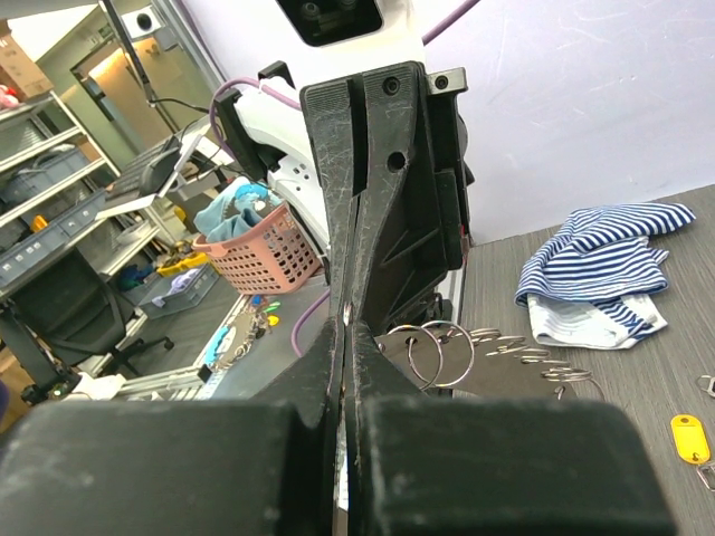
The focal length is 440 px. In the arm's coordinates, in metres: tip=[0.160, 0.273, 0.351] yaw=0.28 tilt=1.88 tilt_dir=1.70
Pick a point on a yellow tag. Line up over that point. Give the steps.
Yellow tag: pixel (688, 434)
Going straight down, the gripper lands: below the picture
Offset right in the picture ≈ 0.179 m
Offset up in the picture ≈ 0.140 m
Picture right, in the arm's axes = (cos(yaw), sin(yaw)) = (cos(0.28), sin(0.28)) = (0.961, 0.276)
Picture up, in the arm's axes = (-sin(yaw), cos(yaw)) = (-0.276, 0.961)
Move = offset right × picture right + offset up × picture up = 0.179 × (0.961, 0.276) + 0.140 × (-0.276, 0.961) = (0.133, 0.184) m
Goal = tip + move = (0.160, 0.273) + (0.133, 0.184) = (0.293, 0.457) m
Distance to move = √(0.133² + 0.184²) = 0.227 m
Lined up before the move (within 0.02 m)? 0.227 ≥ 0.02, so no
